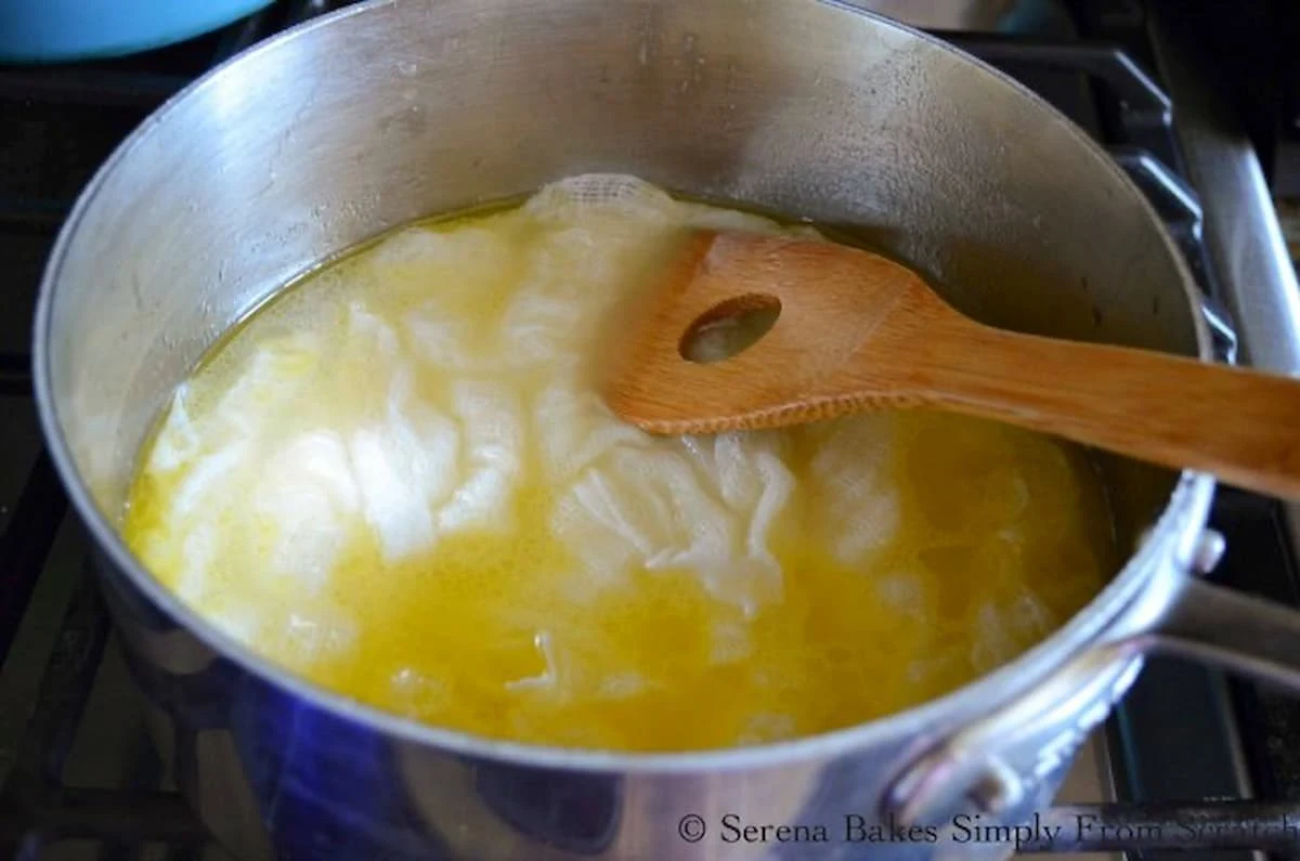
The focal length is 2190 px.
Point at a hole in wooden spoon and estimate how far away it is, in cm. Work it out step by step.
Location: (729, 328)
Endpoints: (681, 354), (780, 301)
Apparent size = sqrt((780 - 681)^2 + (354 - 301)^2) = 112 px
Real size ≈ 2.2 cm
Depth = focal length * real size / apparent size = 2190 * 2.2 / 112 = 43.0 cm
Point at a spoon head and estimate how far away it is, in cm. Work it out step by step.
Location: (767, 336)
Endpoints: (609, 367), (938, 302)
Apparent size = sqrt((938 - 609)^2 + (367 - 302)^2) = 335 px
Real size ≈ 6.3 cm
Depth = focal length * real size / apparent size = 2190 * 6.3 / 335 = 41.2 cm
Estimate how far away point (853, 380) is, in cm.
38.6
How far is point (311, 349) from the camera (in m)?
0.433
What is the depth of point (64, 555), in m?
0.396
